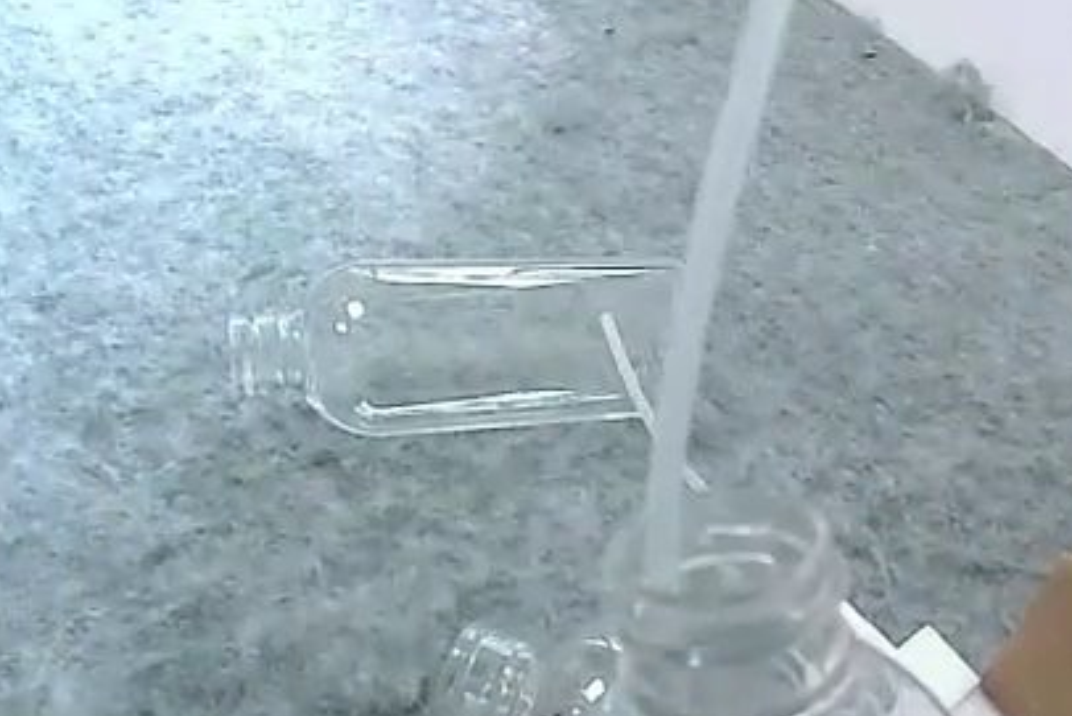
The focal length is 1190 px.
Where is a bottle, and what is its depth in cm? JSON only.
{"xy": [397, 350], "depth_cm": 31.7}
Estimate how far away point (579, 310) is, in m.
0.350
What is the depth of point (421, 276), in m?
0.344
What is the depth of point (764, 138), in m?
0.462
